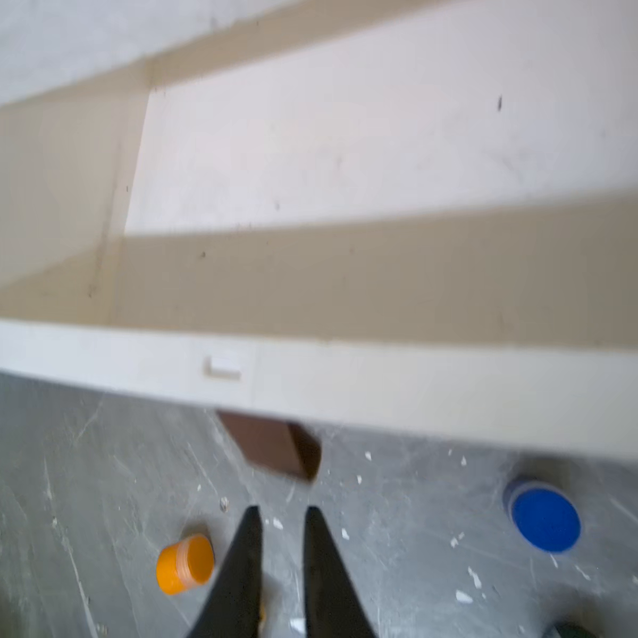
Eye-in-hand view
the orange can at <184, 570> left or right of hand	left
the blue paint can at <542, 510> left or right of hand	right
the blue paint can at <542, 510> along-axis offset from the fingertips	7.5cm
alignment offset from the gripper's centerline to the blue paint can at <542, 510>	right 15.1cm and down 9.2cm
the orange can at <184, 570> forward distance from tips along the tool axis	10.3cm
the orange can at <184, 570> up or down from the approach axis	down
